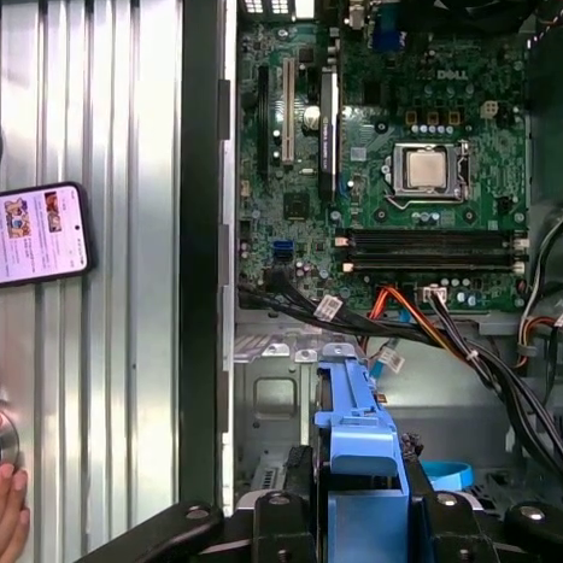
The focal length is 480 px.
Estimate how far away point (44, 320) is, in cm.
41.0
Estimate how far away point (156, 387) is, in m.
0.41
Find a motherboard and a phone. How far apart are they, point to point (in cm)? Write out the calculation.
Motherboard: at (382, 138), depth ≈ 40.3 cm
Phone: at (23, 236), depth ≈ 39.8 cm
Gap in the image plane ≈ 31.4 cm
Depth gap = 40.3 − 39.8 = 0.5 cm
Straight-line distance = √(gap in the image plane² + depth gap²) = √(31.4² + 0.5²) = 31.4 cm
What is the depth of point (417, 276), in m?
0.40
